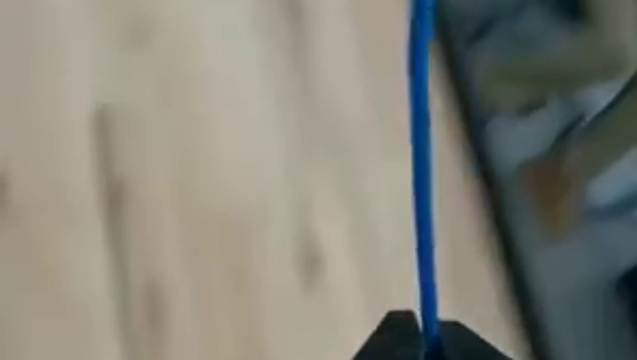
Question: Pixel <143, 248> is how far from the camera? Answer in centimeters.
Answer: About 37.5 centimeters from the camera.

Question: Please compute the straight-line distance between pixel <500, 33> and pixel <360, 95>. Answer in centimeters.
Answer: Approximately 195.5 centimeters.

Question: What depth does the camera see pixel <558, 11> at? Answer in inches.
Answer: About 78.8 inches.

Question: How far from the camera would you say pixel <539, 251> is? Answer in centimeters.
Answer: Looks like 222.1 centimeters.

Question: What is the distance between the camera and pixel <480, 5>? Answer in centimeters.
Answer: About 241.3 centimeters.

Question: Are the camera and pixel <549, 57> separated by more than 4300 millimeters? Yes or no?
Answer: No

